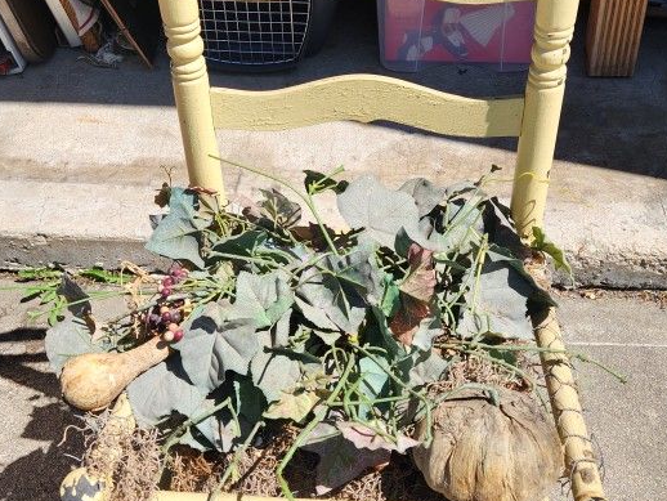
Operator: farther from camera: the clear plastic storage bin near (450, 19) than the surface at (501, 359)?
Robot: Yes
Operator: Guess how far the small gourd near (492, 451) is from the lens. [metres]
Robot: Approx. 1.22 meters
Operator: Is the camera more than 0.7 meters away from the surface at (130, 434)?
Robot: Yes
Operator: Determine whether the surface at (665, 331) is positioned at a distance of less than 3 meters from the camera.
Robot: Yes
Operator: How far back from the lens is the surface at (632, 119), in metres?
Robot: Approx. 2.16 meters
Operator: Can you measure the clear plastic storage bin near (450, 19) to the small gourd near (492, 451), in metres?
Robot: Approx. 1.12 meters
